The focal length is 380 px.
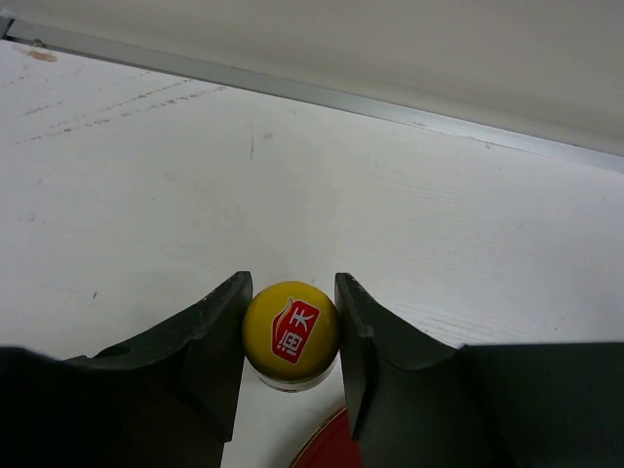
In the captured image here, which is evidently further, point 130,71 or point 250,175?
point 130,71

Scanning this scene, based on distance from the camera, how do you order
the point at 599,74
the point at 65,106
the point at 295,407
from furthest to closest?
the point at 65,106 → the point at 599,74 → the point at 295,407

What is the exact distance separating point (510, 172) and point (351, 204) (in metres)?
0.16

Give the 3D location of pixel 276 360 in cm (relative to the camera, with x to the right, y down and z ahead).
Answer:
(-0.9, 4.0, 12.5)

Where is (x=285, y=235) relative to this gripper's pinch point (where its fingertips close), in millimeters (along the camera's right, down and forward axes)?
(-12, -20, 182)

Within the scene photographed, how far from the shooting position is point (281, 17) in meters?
0.33

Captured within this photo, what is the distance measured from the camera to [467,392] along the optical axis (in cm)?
3.5

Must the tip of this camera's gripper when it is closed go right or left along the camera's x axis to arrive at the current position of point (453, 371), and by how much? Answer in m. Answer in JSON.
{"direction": "right", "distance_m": 0.020}

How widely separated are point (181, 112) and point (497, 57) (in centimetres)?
28.7

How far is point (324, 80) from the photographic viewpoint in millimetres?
392

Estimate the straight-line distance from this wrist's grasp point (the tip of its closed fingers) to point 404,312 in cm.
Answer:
19.3

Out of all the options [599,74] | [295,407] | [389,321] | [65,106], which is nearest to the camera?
[389,321]

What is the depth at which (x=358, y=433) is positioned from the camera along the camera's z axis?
0.284ft

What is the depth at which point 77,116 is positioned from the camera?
1.182 ft

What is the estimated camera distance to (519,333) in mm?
314

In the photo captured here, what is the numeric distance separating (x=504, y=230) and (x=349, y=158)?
15.5 centimetres

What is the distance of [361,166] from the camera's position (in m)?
0.36

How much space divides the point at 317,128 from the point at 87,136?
0.22m

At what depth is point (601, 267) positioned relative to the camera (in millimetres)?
335

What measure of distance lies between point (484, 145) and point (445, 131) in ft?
0.13

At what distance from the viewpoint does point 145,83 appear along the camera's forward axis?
0.37 metres

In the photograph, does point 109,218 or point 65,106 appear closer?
point 109,218

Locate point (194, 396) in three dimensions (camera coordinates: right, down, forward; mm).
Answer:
(-22, 31, 74)

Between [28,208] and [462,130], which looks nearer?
[28,208]

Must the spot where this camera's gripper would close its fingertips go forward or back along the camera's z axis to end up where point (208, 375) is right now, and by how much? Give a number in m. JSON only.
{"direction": "back", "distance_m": 0.065}

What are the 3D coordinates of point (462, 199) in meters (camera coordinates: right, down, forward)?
(0.146, -0.037, 0.350)

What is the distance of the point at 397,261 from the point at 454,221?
2.65 inches
